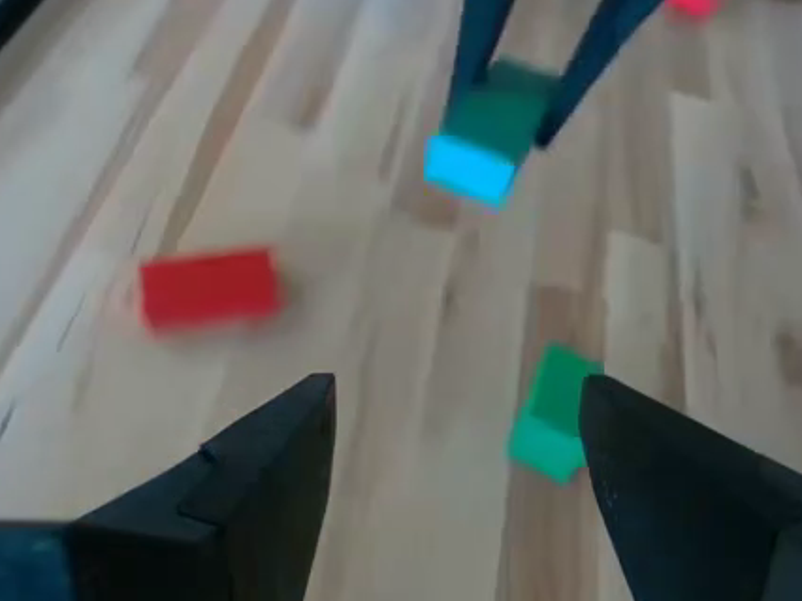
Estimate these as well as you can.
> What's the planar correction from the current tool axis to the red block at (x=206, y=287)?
left by 106 mm; down by 35 mm
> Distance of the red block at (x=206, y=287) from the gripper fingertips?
202 mm
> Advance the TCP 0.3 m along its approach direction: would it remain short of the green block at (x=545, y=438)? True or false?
false
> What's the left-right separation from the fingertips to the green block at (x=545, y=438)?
right by 47 mm
